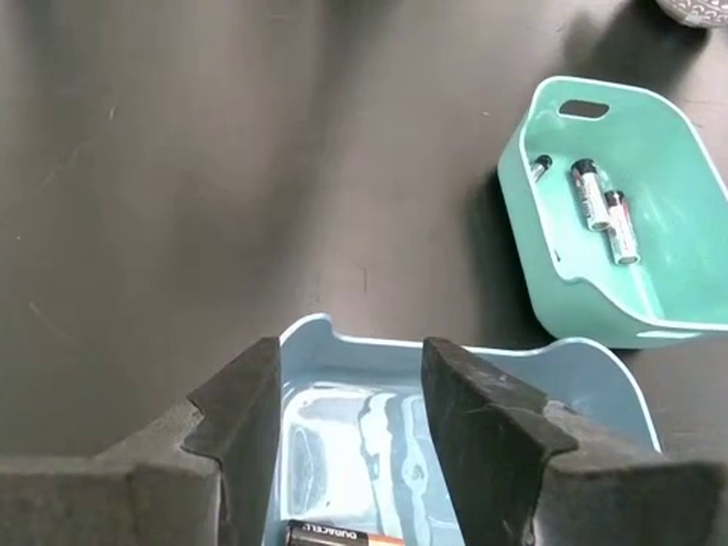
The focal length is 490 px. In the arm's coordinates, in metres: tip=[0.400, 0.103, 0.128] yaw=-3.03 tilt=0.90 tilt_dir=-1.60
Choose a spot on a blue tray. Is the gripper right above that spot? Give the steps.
Blue tray: pixel (396, 451)
Spot straight below the gripper: (274, 458)
Offset right in the picture ≈ 0.054 m
Offset up in the picture ≈ 0.004 m
Picture right, in the arm's axes = (cos(yaw), sin(yaw)) = (cos(-3.03), sin(-3.03)) = (-0.994, -0.111)
Picture up, in the arm's axes = (-sin(yaw), cos(yaw)) = (0.111, -0.994)
Move = offset right · picture right + offset up · picture up = 0.054 · (-0.994, -0.111) + 0.004 · (0.111, -0.994) = (-0.053, -0.010) m
Goal = tip + move = (0.400, 0.103) + (-0.053, -0.010) = (0.347, 0.093) m
Length of the move = √((-0.053)² + (-0.010)²) = 0.054 m
Lined up (within 0.02 m)? 0.054 ≥ 0.02, so no
